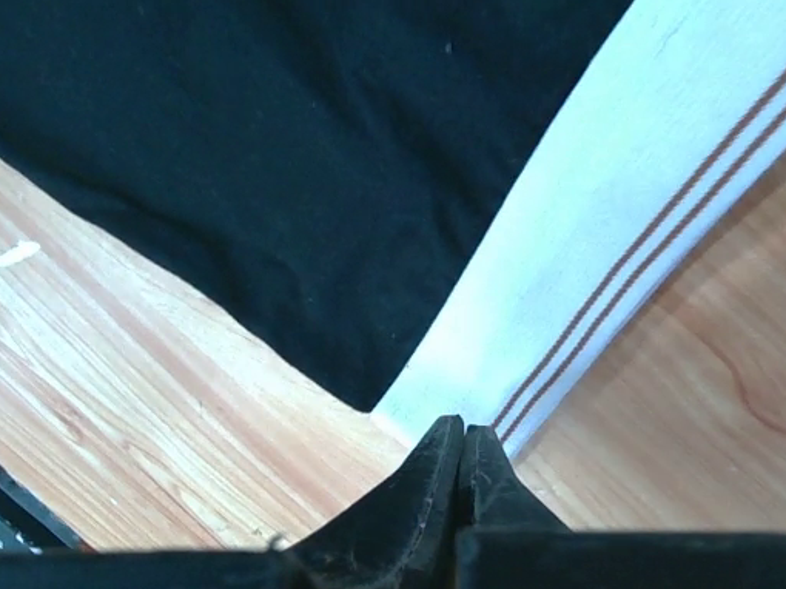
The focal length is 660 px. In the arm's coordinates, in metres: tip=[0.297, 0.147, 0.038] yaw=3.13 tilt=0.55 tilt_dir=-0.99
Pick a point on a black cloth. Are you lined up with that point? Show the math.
Black cloth: at (287, 133)
Where the gripper would land: (499, 387)
Offset right in the image ≈ -0.054 m
Offset up in the image ≈ 0.061 m
Image right, in the arm's axes = (cos(yaw), sin(yaw)) = (cos(3.13), sin(3.13)) = (-1.000, 0.012)
Image up, in the arm's axes = (-sin(yaw), cos(yaw)) = (-0.012, -1.000)
Move = offset right × image right + offset up × image up = -0.054 × (-1.000, 0.012) + 0.061 × (-0.012, -1.000) = (0.053, -0.062) m
New position = tip + move = (0.297, 0.147) + (0.053, -0.062) = (0.350, 0.085) m
Length of the move = √(0.053² + (-0.062)²) = 0.082 m
Lined up (within 0.02 m)? 0.082 ≥ 0.02, so no
